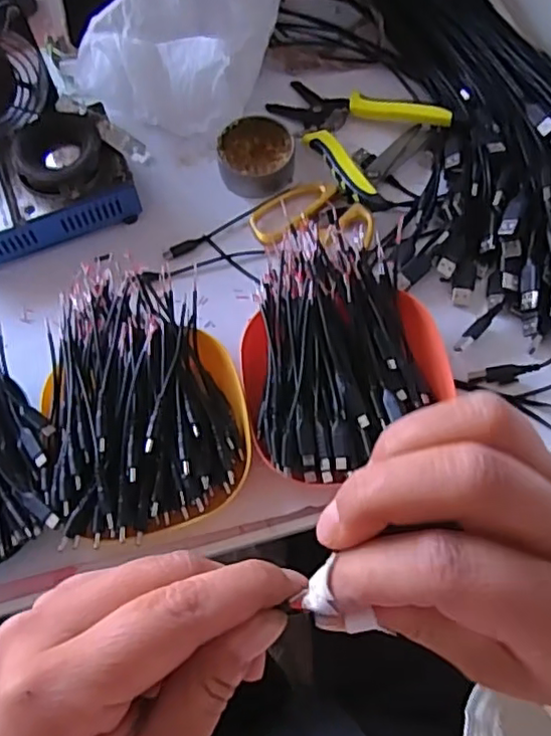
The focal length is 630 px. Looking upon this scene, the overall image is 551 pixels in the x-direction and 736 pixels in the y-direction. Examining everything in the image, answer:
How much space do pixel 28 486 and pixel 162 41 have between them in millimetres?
378

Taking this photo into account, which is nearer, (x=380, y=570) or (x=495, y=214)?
(x=380, y=570)

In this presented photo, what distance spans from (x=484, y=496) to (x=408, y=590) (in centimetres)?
3.1

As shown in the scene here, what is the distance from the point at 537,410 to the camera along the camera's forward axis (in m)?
0.443

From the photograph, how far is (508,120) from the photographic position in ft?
1.667

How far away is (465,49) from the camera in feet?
1.787

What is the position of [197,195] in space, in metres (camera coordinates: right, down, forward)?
(-0.066, -0.145, 0.526)

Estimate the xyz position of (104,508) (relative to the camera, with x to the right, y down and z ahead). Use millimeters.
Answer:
(-104, 85, 377)

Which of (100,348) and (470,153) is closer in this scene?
(100,348)

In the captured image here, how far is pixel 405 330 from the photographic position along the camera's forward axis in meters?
0.440

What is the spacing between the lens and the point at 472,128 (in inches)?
20.08

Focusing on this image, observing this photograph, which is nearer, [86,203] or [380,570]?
[380,570]

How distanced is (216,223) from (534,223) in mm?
242

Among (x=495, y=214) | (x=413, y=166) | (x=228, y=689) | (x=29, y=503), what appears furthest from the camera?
(x=413, y=166)

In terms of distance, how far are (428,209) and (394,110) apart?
0.097m

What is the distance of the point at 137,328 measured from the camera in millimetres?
425

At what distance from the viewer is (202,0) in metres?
0.505

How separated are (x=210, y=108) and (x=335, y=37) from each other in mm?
143

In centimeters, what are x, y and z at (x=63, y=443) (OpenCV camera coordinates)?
(-13.6, 4.9, 39.9)

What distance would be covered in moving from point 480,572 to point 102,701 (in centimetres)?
10.1

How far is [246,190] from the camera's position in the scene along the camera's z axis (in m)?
0.518

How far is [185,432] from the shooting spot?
1.292ft

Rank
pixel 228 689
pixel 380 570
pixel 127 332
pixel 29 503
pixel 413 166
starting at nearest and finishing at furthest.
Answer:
pixel 380 570
pixel 228 689
pixel 29 503
pixel 127 332
pixel 413 166
